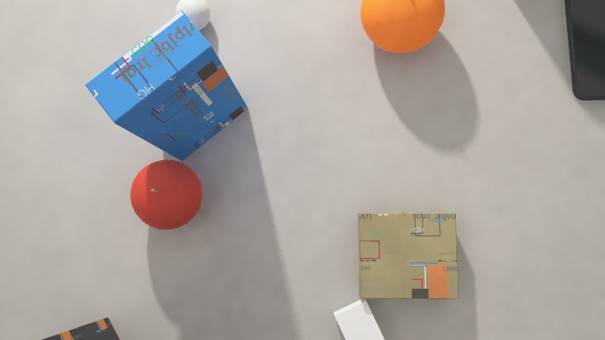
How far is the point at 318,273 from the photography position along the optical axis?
1.558ft

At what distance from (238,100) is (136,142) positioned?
118 mm

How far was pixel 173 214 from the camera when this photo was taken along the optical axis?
17.27 inches

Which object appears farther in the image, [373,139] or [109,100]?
[373,139]

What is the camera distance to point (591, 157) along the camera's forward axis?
47.8 cm

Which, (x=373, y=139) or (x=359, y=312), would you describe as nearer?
(x=359, y=312)

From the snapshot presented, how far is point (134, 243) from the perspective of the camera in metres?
0.487

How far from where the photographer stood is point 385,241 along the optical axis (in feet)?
1.463

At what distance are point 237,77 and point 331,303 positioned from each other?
23.7 cm

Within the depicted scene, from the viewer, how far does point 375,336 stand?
0.442m

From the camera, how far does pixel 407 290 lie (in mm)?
439

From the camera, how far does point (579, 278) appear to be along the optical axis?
1.519ft

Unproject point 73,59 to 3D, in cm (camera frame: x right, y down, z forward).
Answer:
(-23.3, -11.3, 51.7)

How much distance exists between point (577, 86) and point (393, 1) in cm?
19.8

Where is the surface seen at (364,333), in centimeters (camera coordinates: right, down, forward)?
(5.4, 14.3, 44.3)

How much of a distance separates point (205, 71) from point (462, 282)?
11.66 inches

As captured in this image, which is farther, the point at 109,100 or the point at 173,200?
the point at 173,200
